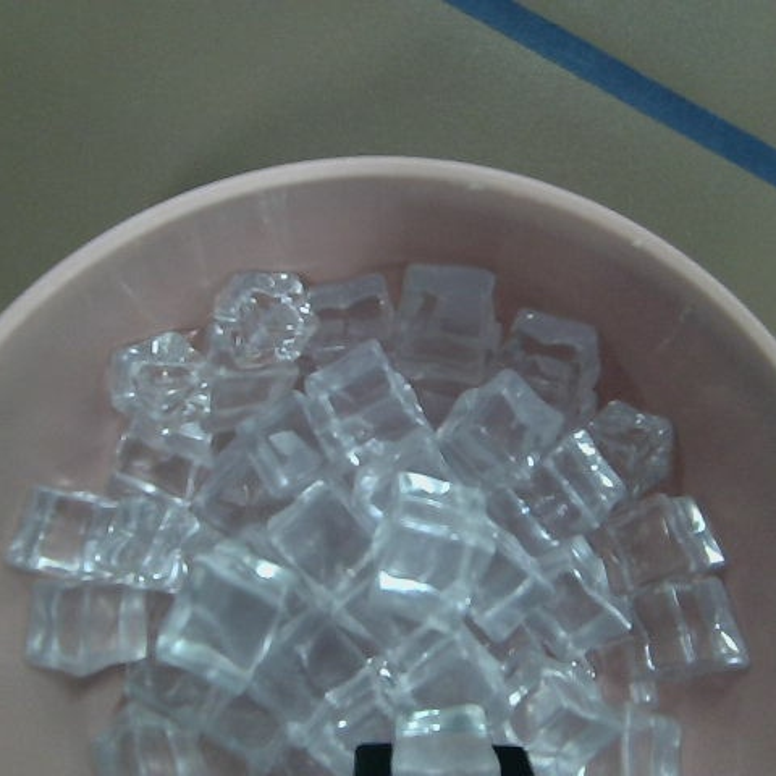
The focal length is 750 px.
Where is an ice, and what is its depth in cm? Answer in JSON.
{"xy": [89, 629], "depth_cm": 19.0}
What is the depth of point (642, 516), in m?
0.190
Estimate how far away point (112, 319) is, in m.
0.163
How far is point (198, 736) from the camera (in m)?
0.195
